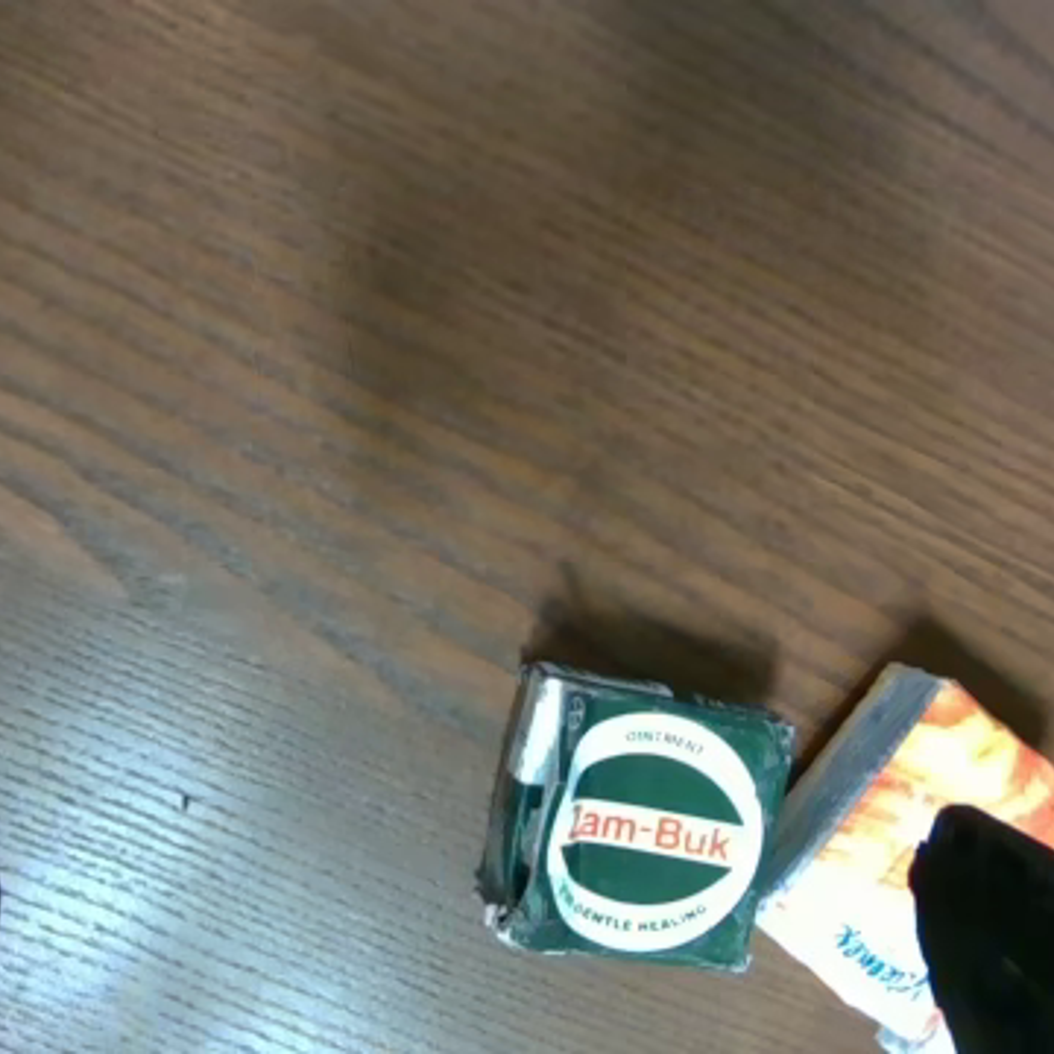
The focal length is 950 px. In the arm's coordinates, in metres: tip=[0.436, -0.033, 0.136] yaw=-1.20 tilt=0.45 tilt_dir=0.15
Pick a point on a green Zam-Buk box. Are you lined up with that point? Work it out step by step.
Green Zam-Buk box: pixel (654, 830)
Spot straight below the gripper: (379, 652)
Error right in the picture ≈ 0.061 m
Error up in the picture ≈ -0.037 m
Picture right, in the arm's axes = (cos(yaw), sin(yaw)) = (cos(-1.20), sin(-1.20)) = (0.362, -0.932)
Picture up, in the arm's axes = (-sin(yaw), cos(yaw)) = (0.932, 0.362)
Move = error right · picture right + error up · picture up = 0.061 · (0.362, -0.932) + (-0.037) · (0.932, 0.362) = (-0.012, -0.070) m
Goal = tip + move = (0.436, -0.033) + (-0.012, -0.070) = (0.424, -0.103) m
Distance to move = √((-0.012)² + (-0.070)²) = 0.071 m
Lined up (within 0.02 m)? 0.071 ≥ 0.02, so no
